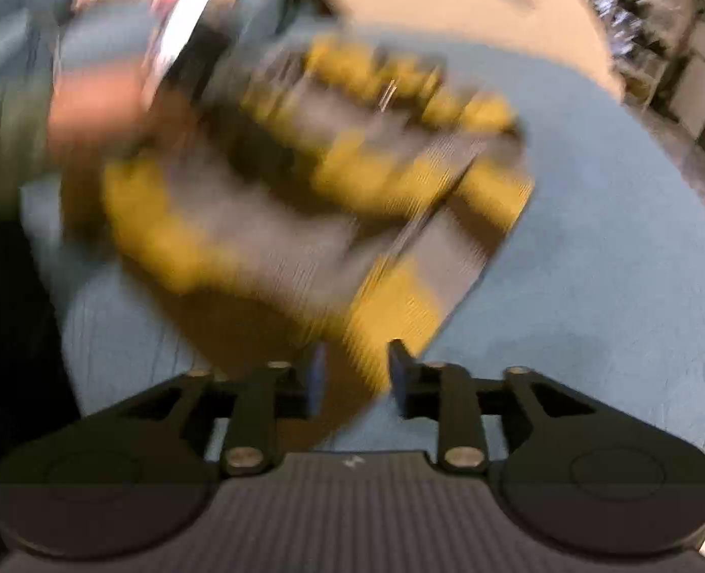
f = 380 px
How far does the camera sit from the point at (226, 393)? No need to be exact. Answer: 9 centimeters
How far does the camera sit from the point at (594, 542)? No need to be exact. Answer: 3 centimeters
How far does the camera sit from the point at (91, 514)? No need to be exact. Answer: 4 centimeters
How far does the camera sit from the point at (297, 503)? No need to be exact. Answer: 5 centimeters
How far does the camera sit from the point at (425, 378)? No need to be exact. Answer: 10 centimeters
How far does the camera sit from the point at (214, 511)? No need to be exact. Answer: 5 centimeters
